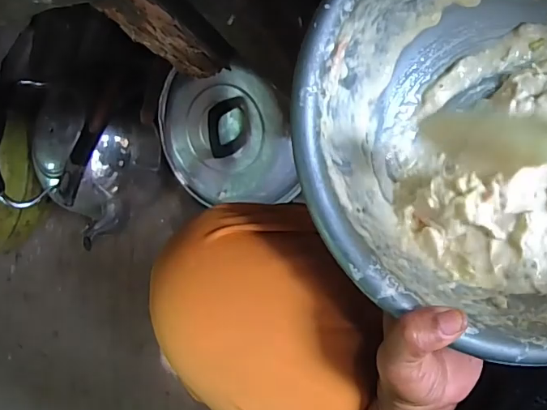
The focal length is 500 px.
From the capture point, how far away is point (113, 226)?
0.691 m

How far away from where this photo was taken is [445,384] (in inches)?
9.58

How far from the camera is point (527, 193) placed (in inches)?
9.68

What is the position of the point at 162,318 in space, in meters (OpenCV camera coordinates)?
(-0.066, 0.061, 0.278)

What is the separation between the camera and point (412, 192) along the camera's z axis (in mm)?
277

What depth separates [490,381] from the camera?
25.7 cm

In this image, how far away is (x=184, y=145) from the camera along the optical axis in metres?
0.679

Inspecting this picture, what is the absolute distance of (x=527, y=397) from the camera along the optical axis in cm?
24.8

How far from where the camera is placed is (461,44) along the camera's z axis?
28.1 centimetres

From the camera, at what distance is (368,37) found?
10.19 inches
